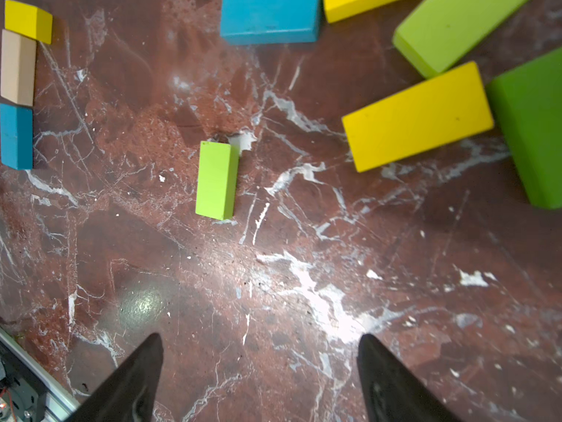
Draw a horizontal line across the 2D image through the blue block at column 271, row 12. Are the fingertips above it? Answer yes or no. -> No
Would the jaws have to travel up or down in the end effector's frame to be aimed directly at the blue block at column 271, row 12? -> up
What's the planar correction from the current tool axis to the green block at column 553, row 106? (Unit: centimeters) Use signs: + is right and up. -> +12, +7
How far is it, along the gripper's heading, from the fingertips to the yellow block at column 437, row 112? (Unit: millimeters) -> 64
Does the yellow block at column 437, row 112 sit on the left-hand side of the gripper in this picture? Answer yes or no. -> No
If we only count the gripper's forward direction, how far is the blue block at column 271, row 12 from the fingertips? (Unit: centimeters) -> 11
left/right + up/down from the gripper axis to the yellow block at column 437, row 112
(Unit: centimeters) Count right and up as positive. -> +9, +7
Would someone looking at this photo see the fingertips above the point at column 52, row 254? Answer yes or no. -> No
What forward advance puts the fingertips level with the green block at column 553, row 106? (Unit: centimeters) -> 5
